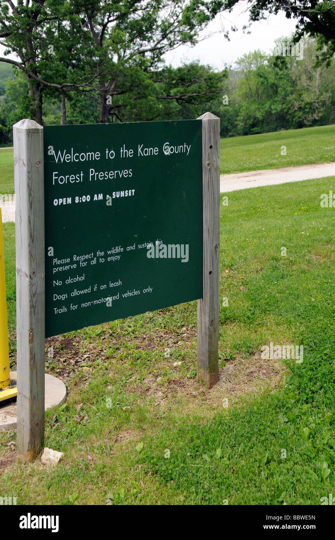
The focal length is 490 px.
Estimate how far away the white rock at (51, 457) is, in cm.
313.5
